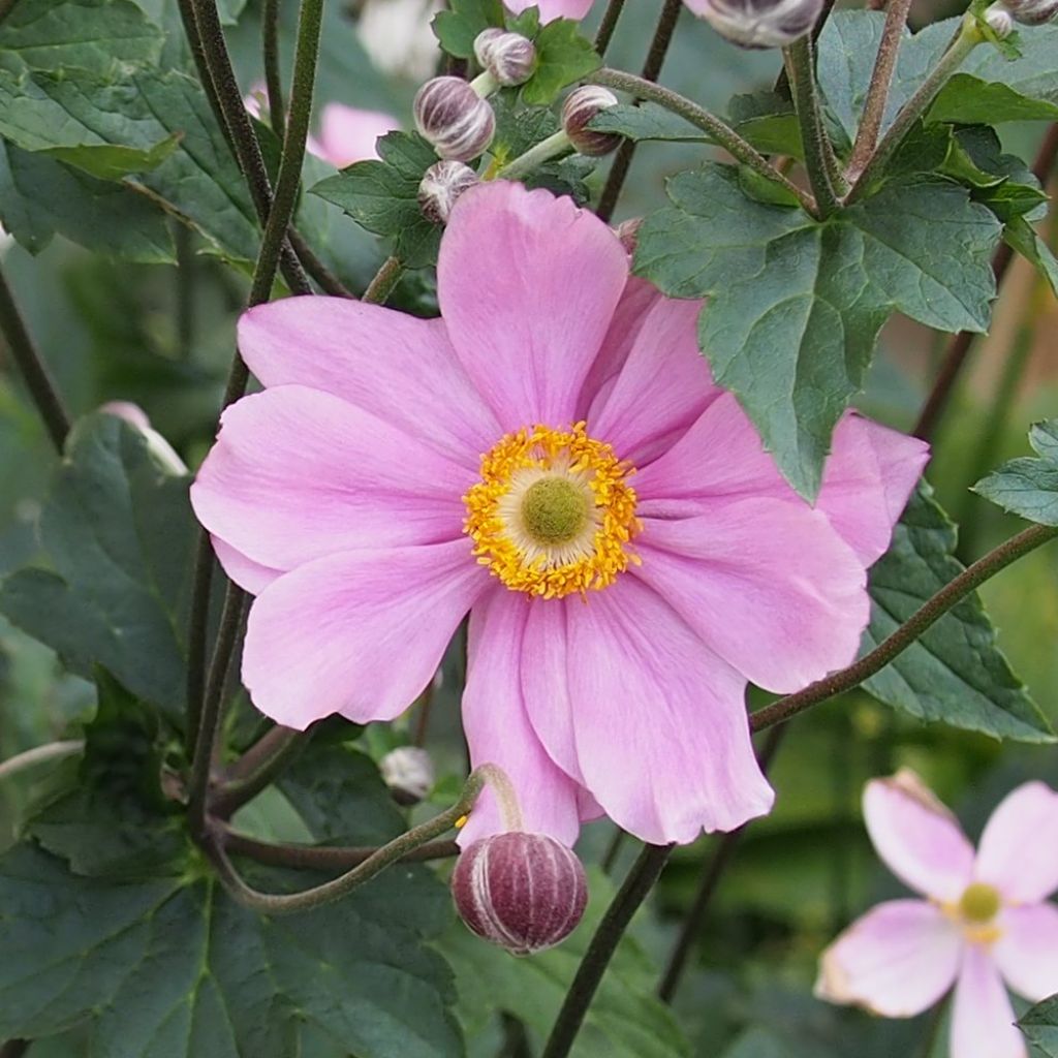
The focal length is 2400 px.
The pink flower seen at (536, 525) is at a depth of 265 mm.
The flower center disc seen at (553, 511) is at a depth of 267 mm.
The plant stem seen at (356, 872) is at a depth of 248 mm.
